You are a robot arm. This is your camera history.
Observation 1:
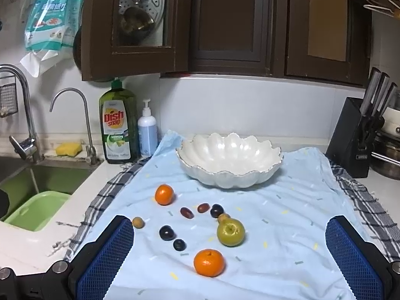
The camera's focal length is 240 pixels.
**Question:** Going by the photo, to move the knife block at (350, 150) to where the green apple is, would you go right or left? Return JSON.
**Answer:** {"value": "left"}

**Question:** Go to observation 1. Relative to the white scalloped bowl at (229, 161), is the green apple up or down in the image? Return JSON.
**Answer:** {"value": "down"}

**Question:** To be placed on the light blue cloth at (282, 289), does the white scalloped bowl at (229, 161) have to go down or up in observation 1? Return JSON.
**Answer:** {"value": "down"}

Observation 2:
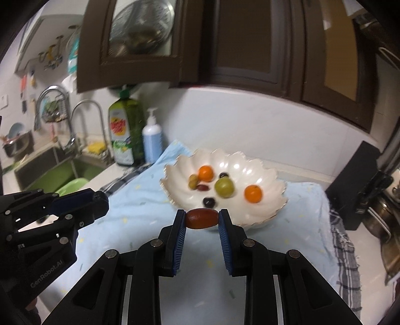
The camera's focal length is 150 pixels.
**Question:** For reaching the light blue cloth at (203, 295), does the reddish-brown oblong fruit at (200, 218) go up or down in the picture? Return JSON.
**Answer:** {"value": "down"}

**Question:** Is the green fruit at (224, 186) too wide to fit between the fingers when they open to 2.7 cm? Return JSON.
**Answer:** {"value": true}

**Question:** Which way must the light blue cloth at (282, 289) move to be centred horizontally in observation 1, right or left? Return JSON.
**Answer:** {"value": "left"}

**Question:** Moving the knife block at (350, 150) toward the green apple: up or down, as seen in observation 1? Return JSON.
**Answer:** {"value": "down"}

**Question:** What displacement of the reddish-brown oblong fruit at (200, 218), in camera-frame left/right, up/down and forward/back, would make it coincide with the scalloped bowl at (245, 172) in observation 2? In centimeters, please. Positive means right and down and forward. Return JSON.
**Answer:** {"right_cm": 12, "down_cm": -3, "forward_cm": 31}

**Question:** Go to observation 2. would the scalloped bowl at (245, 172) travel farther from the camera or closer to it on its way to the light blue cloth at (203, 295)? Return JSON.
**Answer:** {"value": "closer"}

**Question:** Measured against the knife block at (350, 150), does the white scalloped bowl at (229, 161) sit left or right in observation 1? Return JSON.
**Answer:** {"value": "left"}

